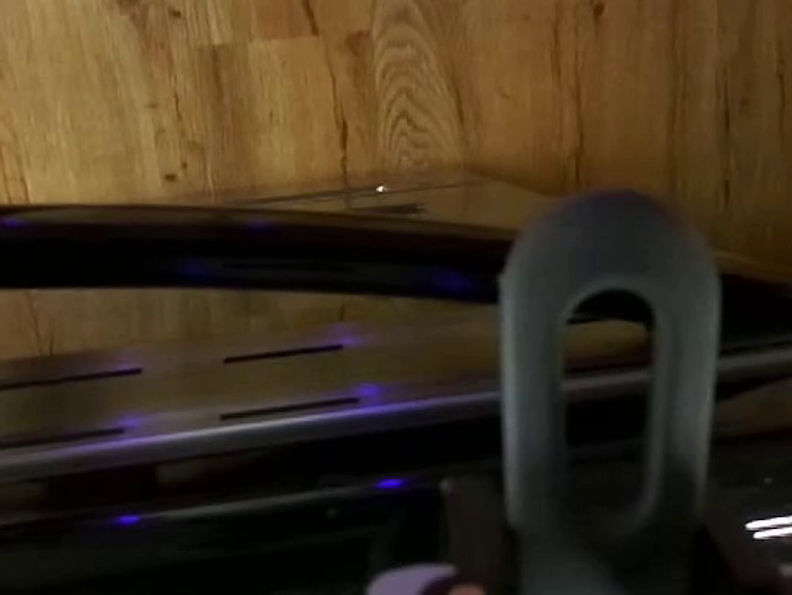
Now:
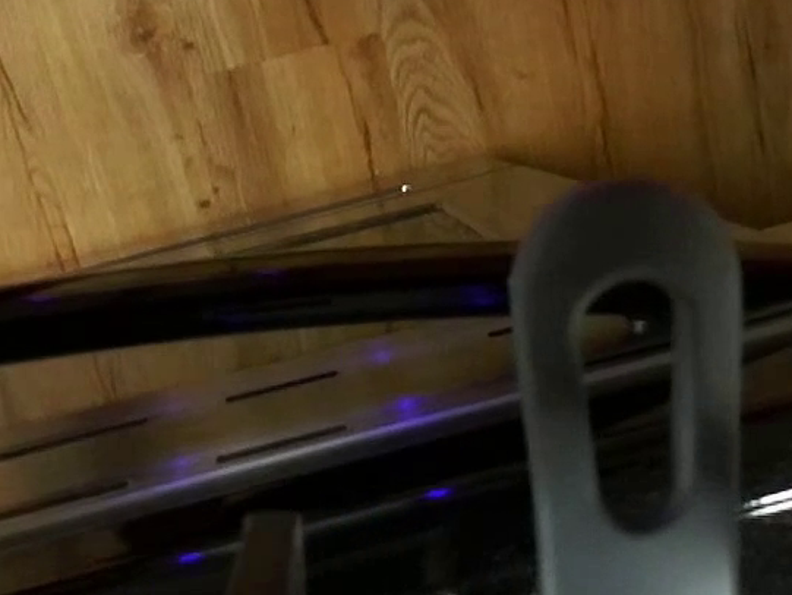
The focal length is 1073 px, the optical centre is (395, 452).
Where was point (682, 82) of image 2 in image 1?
[659, 125]
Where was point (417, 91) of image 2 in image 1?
[400, 95]
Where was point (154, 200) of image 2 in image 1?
[119, 165]
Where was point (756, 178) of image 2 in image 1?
[717, 228]
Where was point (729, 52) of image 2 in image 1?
[707, 102]
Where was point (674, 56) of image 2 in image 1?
[654, 98]
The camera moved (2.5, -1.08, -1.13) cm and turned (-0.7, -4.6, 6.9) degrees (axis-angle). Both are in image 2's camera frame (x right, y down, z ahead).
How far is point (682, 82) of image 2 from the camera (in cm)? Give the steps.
Match in image 1: (659, 125)
Lens distortion: small
With the camera's turn undone = (659, 125) rotated by (0.7, 4.6, -6.9) degrees = (710, 68)
Disparity in x = 710 - 682 = 28 px
Pixels from centre = 710 - 395 = 315 px
Depth = (focal length * move right - pixels from centre * move ahead) / disparity = (1073 * 2.5 - 315 * (-1.13)) / 28 = (2682.5 - (-355.95)) / 28 = 3038.45 / 28 = 108.5 cm
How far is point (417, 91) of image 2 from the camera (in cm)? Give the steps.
Match in image 1: (400, 95)
Lens distortion: small
With the camera's turn undone = (400, 95) rotated by (0.7, 4.6, -6.9) degrees = (442, 76)
Disparity in x = 442 - 417 = 25 px
Pixels from centre = 442 - 395 = 47 px
Depth = (focal length * move right - pixels from centre * move ahead) / disparity = (1073 * 2.5 - 47 * (-1.13)) / 25 = (2682.5 - (-53.11)) / 25 = 2735.61 / 25 = 109.4 cm
